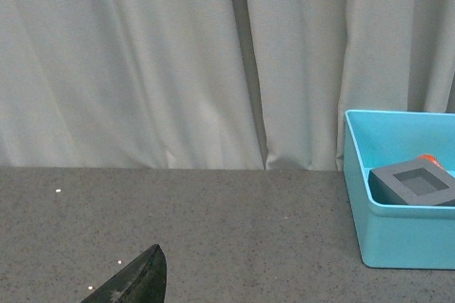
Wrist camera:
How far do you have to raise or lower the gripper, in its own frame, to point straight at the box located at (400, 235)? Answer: down by 18.9 centimetres
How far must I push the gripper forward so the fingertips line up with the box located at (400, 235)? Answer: 25.2 centimetres
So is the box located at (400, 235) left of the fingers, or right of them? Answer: right
